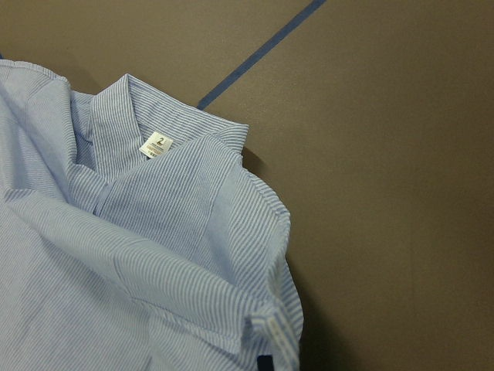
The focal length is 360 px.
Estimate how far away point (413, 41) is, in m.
0.30
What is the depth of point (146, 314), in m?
0.27
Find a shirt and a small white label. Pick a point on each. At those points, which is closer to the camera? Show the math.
Shirt: pixel (143, 263), depth ~ 23.1 cm
Small white label: pixel (158, 143), depth ~ 31.6 cm
Comparison: 23.1 < 31.6
Closer to the camera: shirt
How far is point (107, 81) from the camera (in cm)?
37.3
